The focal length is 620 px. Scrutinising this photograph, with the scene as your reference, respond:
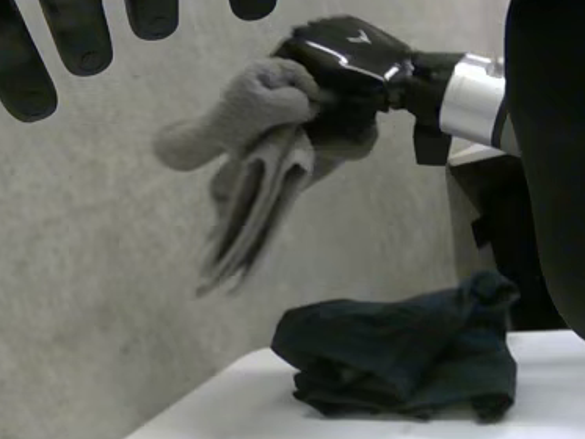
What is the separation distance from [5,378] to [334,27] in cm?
52.3

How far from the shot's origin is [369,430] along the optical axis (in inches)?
24.17

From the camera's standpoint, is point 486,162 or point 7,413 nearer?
point 7,413

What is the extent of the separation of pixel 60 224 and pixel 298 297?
0.503 m

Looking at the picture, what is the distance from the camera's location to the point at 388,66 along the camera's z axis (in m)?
0.496

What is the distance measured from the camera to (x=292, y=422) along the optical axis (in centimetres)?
68.7

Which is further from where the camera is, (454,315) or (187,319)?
(187,319)

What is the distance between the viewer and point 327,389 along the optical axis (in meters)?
0.673

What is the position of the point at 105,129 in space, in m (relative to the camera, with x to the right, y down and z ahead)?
(-0.259, -0.124, 0.853)

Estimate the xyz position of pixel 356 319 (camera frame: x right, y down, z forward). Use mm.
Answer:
(71, 111, 679)

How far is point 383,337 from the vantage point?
0.633m

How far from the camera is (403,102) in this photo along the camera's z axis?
507 millimetres

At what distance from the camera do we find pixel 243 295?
40.27 inches

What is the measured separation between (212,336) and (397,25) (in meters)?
1.047

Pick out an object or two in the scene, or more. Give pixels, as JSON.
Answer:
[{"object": "grey towel", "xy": [247, 157]}]

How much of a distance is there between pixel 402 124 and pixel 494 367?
1.070 metres

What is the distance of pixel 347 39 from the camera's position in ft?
1.658

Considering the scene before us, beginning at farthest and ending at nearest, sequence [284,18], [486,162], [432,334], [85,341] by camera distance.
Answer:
[486,162], [284,18], [85,341], [432,334]
